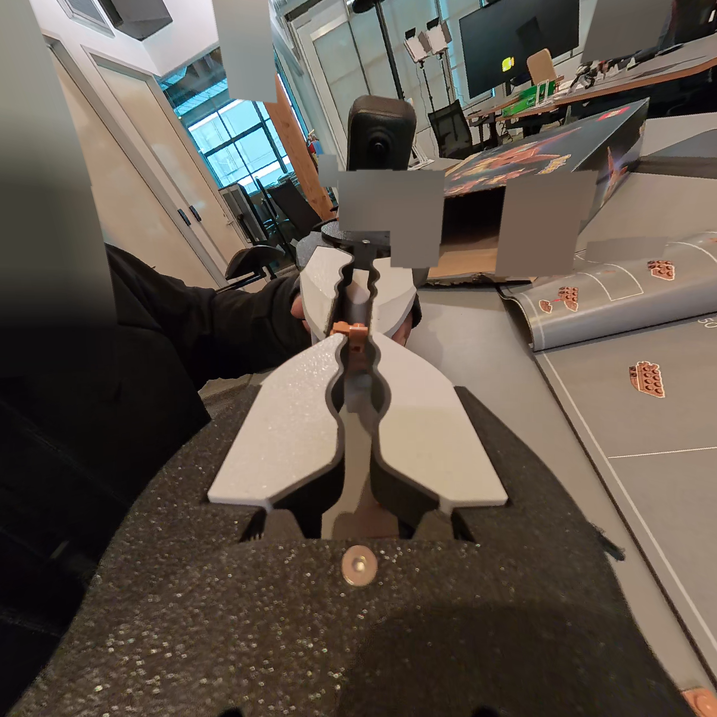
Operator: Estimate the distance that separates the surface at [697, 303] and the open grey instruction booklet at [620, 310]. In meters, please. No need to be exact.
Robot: 0.04 m
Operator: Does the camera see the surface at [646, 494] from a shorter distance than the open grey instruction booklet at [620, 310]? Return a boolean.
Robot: True
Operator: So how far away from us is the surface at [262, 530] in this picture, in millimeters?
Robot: 60 mm
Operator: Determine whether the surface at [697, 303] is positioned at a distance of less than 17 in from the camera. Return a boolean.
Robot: True
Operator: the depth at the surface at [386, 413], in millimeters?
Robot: 85 mm
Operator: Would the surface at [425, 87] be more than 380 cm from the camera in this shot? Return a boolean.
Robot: True
